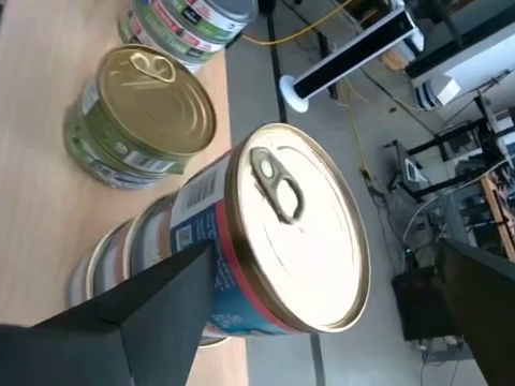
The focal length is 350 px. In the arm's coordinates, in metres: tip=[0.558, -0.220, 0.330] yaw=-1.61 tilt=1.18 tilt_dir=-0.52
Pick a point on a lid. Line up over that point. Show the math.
Lid: at (155, 95)
Spot straight below the gripper: (277, 271)
Error right in the picture: about -0.031 m
Error up in the picture: about 0.141 m
Picture right, in the arm's axes = (cos(yaw), sin(yaw)) = (cos(-1.61), sin(-1.61)) = (-0.039, -0.999)
Picture up, in the arm's axes = (-sin(yaw), cos(yaw)) = (0.999, -0.039)
Move = error right * picture right + error up * picture up = -0.031 * (-0.039, -0.999) + 0.141 * (0.999, -0.039) = (0.142, 0.025) m
Target = tip + move = (0.558, -0.220) + (0.142, 0.025) = (0.700, -0.195) m
Length of the move = sqrt(0.142^2 + 0.025^2) = 0.144 m
Lined up to begin with (within 0.02 m)? 0.144 >= 0.02, so no
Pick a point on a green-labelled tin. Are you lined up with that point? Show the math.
Green-labelled tin: at (90, 156)
Spot straight below the gripper: (277, 271)
Error right in the picture: about -0.044 m
Error up in the picture: about 0.104 m
Picture right, in the arm's axes = (cos(yaw), sin(yaw)) = (cos(-1.61), sin(-1.61)) = (-0.039, -0.999)
Picture up, in the arm's axes = (-sin(yaw), cos(yaw)) = (0.999, -0.039)
Move = error right * picture right + error up * picture up = -0.044 * (-0.039, -0.999) + 0.104 * (0.999, -0.039) = (0.106, 0.040) m
Target = tip + move = (0.558, -0.220) + (0.106, 0.040) = (0.664, -0.180) m
Length of the move = sqrt(0.106^2 + 0.040^2) = 0.113 m
Lined up (within 0.02 m)? 0.113 >= 0.02, so no
